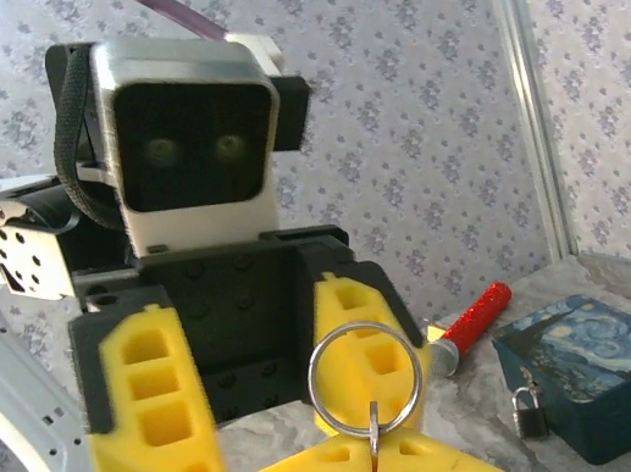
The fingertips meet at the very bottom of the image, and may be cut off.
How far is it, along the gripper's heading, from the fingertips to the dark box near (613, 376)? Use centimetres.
27.5 centimetres

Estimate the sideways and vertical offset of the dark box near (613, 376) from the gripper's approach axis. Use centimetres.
right: 21.9 centimetres, down: 19.2 centimetres

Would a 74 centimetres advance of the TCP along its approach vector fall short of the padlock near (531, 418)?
no

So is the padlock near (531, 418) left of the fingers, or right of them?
right

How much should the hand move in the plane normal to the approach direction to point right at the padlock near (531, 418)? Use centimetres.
right: 16.8 centimetres, down: 27.3 centimetres

